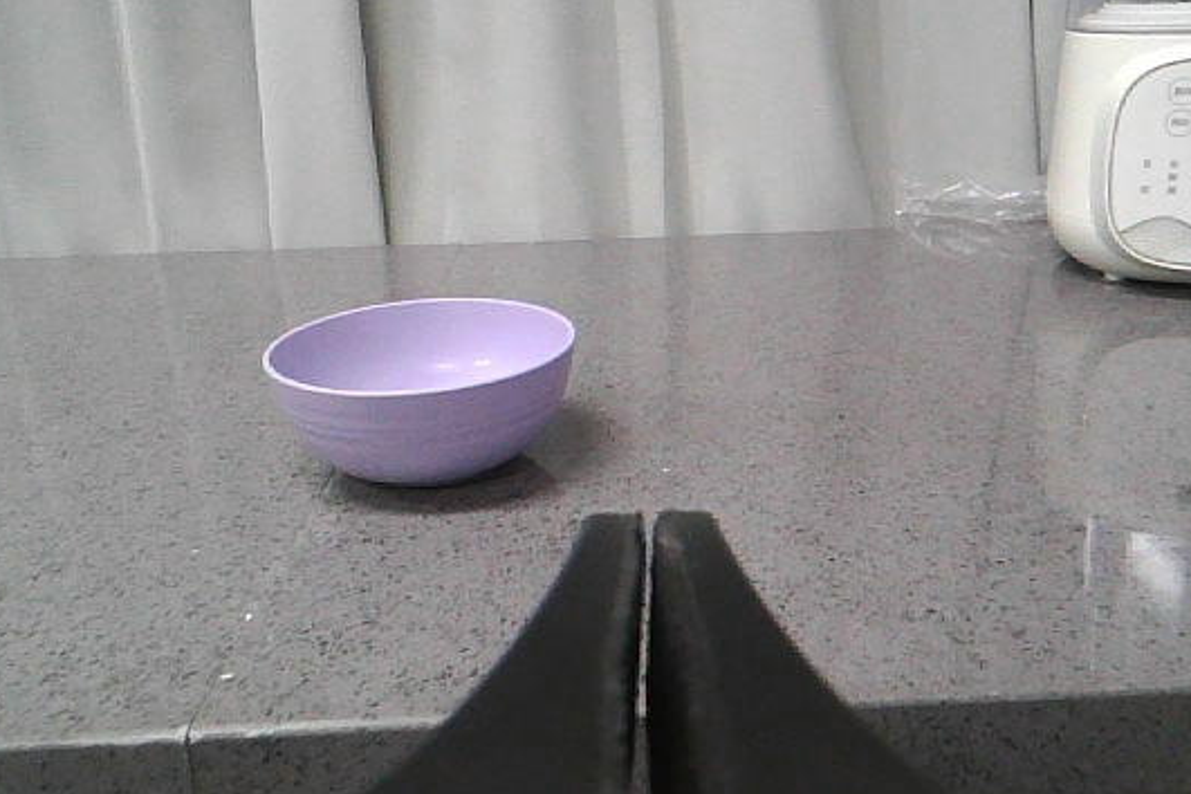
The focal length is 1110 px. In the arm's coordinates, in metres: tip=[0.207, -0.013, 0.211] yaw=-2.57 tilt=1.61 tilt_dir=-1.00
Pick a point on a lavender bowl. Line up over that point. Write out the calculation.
Lavender bowl: pixel (436, 398)
Going straight down, the gripper lands: below the image
Gap right in the image ≈ -0.078 m
Gap up in the image ≈ 0.285 m
Image right, in the arm's axes = (cos(yaw), sin(yaw)) = (cos(-2.57), sin(-2.57)) = (-0.841, -0.541)
Image up, in the arm's axes = (-sin(yaw), cos(yaw)) = (0.541, -0.841)
Move = gap right · image right + gap up · image up = -0.078 · (-0.841, -0.541) + 0.285 · (0.541, -0.841) = (0.220, -0.197) m
New position = tip + move = (0.207, -0.013) + (0.220, -0.197) = (0.427, -0.210) m
Distance to move = √(0.220² + (-0.197)²) = 0.295 m
Lined up before the move (within 0.02 m)? 0.295 ≥ 0.02, so no
